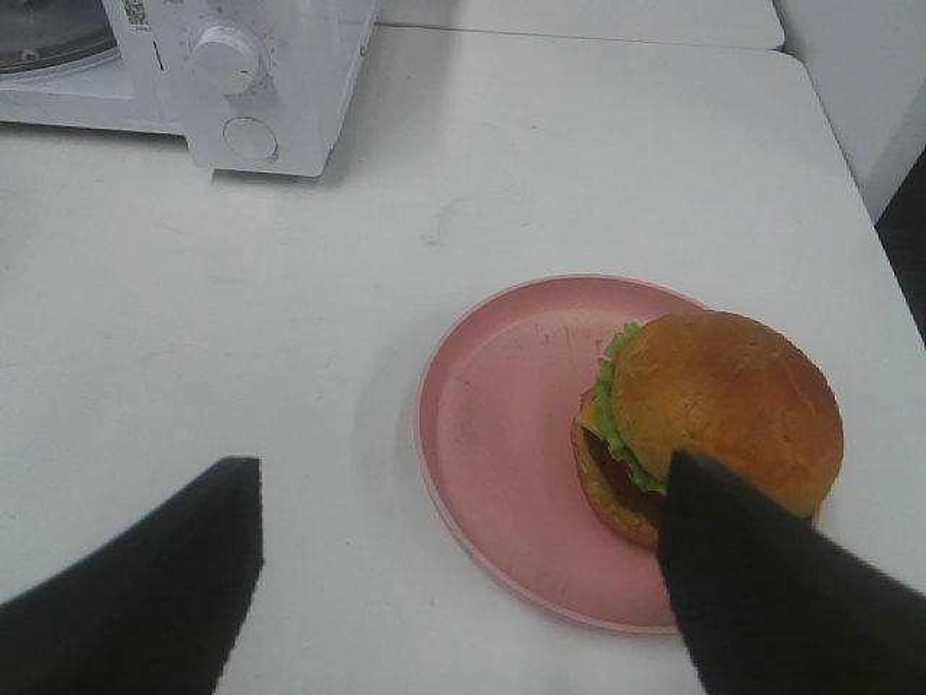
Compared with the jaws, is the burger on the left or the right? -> Should be right.
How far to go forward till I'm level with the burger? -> About 0.166 meters, forward only.
